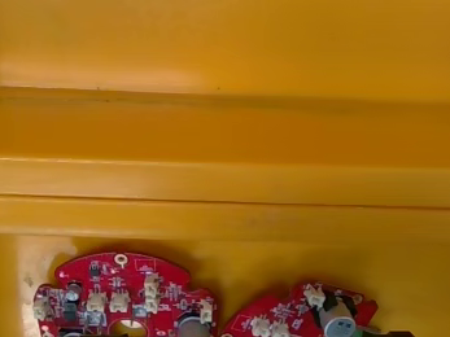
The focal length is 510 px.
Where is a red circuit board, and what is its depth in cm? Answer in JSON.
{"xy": [157, 296], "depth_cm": 24.9}
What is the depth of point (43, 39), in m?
0.22
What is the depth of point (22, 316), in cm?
26.8
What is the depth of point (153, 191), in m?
0.18
